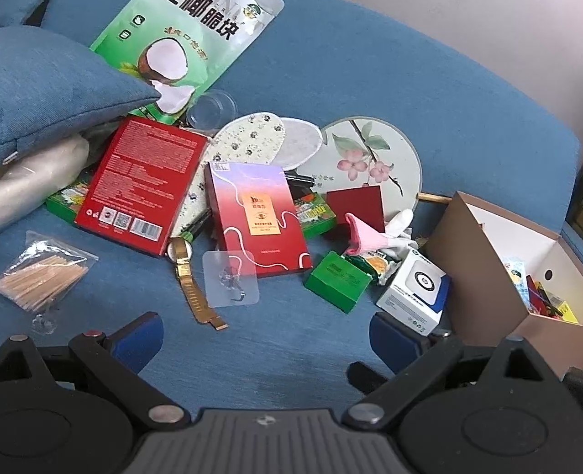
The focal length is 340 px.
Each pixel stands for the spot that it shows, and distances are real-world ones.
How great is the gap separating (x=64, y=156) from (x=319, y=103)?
332 mm

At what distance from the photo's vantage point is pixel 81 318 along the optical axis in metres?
0.232

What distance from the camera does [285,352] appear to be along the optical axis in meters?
0.286

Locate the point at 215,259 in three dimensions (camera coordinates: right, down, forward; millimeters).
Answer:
(-72, 21, 314)

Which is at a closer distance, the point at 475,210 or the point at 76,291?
the point at 76,291

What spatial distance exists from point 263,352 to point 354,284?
0.137m

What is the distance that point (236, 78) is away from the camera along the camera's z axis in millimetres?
426

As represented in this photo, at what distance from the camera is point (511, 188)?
0.506 meters

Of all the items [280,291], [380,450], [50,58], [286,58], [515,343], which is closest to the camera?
[380,450]

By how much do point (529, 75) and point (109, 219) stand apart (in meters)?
0.736

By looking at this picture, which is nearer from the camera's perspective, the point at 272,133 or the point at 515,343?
the point at 515,343

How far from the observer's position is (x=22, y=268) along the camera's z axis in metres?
0.223

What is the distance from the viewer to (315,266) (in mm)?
401

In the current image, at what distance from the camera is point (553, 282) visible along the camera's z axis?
504 millimetres

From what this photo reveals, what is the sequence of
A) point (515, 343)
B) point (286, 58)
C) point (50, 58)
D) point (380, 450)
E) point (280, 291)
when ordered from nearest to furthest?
1. point (380, 450)
2. point (515, 343)
3. point (50, 58)
4. point (280, 291)
5. point (286, 58)

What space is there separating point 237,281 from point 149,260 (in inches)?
3.53

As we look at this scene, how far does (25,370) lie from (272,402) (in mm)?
203

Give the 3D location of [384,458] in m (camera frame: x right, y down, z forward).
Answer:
(0.017, 0.038, 0.048)

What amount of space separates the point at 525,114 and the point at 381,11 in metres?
0.316

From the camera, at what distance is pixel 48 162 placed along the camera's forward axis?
0.257 metres

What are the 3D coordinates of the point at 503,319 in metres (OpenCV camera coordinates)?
(0.231, 0.088, 0.309)

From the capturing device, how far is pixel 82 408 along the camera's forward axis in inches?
2.12

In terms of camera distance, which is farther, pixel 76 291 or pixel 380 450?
pixel 76 291
